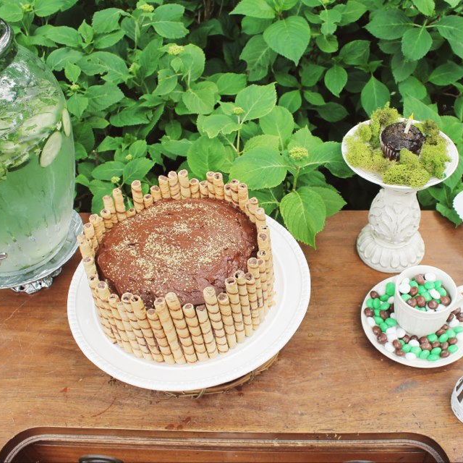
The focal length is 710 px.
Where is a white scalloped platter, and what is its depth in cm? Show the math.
Location: (211, 367)
Opposite edges: (87, 357), (307, 302)
Apparent span = √((307 - 87)² + (357 - 302)²) = 227 px
Physical span ≈ 30.7 cm
Distance = focal length · physical span / apparent span = 710 · 30.7 / 227 = 96.0 cm
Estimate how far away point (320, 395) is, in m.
1.010
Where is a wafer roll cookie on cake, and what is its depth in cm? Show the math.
Location: (181, 327)
Opposite edges: (169, 292), (193, 362)
Apparent span = √((193 - 169)² + (362 - 292)²) = 74 px
Physical span ≈ 9.4 cm
Distance = focal length · physical span / apparent span = 710 · 9.4 / 74 = 90.2 cm
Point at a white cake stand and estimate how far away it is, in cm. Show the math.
Location: (394, 218)
Opposite edges: (383, 271), (416, 121)
Apparent span = √((416 - 383)² + (271 - 121)²) = 154 px
Physical span ≈ 24.4 cm
Distance = focal length · physical span / apparent span = 710 · 24.4 / 154 = 112.5 cm
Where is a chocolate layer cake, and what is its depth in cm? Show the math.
Location: (176, 249)
Opposite edges: (97, 266), (255, 231)
Apparent span = √((255 - 97)² + (266 - 231)²) = 162 px
Physical span ≈ 21.7 cm
Distance = focal length · physical span / apparent span = 710 · 21.7 / 162 = 95.1 cm
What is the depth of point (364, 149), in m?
1.057
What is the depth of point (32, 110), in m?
0.949
